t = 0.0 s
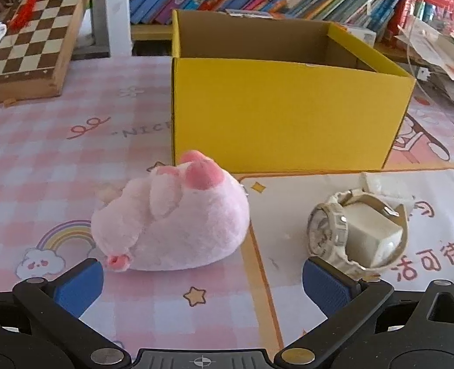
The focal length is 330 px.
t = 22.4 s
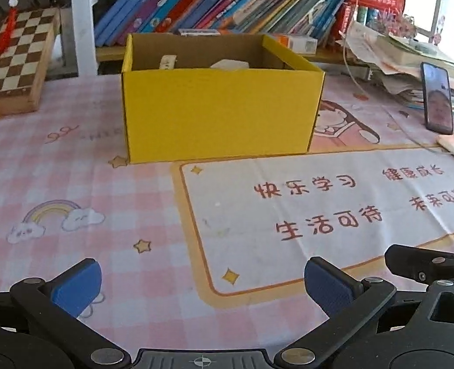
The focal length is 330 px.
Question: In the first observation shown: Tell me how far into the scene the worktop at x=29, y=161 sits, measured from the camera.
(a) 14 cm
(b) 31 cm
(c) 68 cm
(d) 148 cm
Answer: (b)

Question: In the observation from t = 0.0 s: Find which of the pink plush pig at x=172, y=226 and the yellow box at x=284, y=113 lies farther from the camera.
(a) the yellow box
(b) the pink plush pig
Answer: (a)

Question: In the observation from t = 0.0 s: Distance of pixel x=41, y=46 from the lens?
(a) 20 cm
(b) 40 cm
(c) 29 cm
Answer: (b)

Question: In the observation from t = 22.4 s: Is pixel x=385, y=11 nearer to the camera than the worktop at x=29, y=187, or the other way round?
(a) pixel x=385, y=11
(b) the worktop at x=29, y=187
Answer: (b)

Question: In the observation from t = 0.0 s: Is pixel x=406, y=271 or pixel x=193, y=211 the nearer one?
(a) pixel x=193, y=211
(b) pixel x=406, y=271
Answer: (a)

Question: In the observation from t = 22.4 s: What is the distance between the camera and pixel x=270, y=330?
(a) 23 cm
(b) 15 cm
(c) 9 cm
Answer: (a)

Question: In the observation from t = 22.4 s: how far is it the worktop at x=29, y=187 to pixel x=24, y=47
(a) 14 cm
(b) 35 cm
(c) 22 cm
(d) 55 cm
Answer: (b)

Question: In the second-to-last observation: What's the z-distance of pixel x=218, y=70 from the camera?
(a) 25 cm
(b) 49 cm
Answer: (a)

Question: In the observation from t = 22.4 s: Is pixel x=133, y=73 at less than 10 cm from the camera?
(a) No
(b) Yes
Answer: (a)

